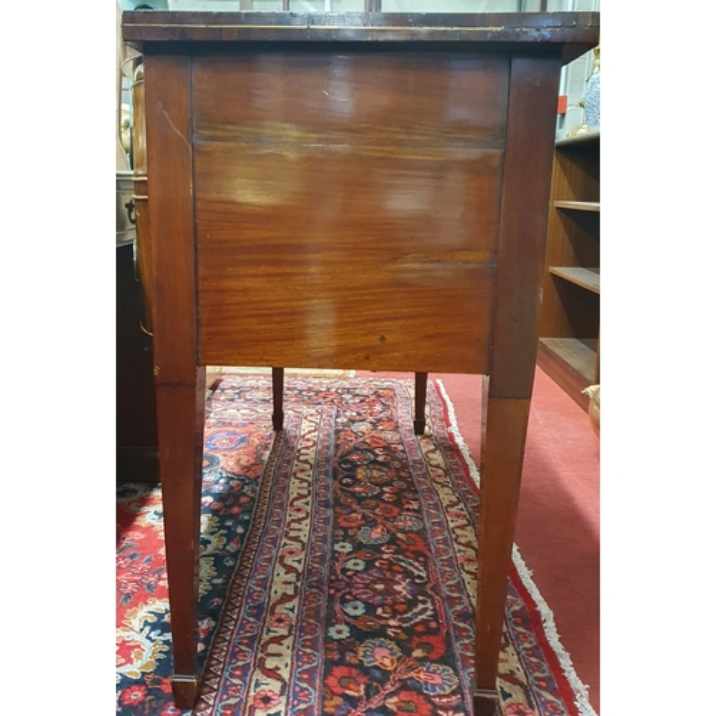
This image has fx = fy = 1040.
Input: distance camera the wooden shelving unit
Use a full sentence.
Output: Relative to the camera, the wooden shelving unit sits at a depth of 334 cm.
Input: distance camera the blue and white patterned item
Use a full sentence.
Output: Relative to the camera, the blue and white patterned item sits at a depth of 316 cm.
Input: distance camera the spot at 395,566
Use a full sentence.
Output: Relative to the camera, the spot at 395,566 sits at a depth of 203 cm.
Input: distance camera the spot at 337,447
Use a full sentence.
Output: Relative to the camera, the spot at 337,447 sits at a depth of 254 cm.
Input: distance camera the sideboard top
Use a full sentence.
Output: Relative to the camera, the sideboard top sits at a depth of 151 cm.
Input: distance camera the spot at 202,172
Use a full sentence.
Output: Relative to the camera, the spot at 202,172 sits at a depth of 158 cm.
